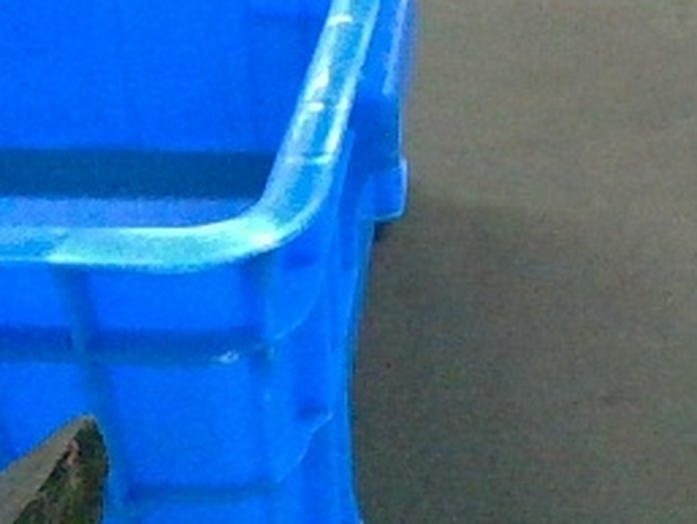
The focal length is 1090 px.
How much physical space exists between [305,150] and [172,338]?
0.053 metres

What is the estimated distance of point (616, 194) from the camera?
21.95 inches

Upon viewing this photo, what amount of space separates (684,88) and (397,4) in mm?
342

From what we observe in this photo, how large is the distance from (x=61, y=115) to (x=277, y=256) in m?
0.366

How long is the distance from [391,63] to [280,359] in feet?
0.420

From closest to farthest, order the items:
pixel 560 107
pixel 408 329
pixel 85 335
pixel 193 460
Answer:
pixel 85 335 → pixel 193 460 → pixel 408 329 → pixel 560 107

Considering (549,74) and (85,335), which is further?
(549,74)

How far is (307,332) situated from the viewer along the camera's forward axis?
0.269 m

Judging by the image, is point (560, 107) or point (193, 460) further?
point (560, 107)

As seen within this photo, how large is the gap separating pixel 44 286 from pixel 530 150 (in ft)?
1.326

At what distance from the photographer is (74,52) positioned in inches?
21.57

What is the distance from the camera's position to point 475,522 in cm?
37.8

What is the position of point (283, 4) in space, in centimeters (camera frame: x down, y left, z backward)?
(-12.5, 3.1, -52.2)

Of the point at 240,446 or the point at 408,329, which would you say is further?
the point at 408,329

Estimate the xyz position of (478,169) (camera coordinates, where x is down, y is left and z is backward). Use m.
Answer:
(-0.050, -0.071, -0.583)

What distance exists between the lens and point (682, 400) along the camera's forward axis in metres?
0.423

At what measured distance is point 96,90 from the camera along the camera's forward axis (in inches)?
21.99

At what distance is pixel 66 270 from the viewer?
23.1cm

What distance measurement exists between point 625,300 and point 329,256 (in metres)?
0.243

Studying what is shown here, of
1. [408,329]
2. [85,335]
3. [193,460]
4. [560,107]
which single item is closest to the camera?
[85,335]

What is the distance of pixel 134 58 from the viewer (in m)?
0.546

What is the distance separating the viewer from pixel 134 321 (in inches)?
9.57

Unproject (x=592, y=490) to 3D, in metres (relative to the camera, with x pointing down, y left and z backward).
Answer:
(0.082, -0.088, -0.387)
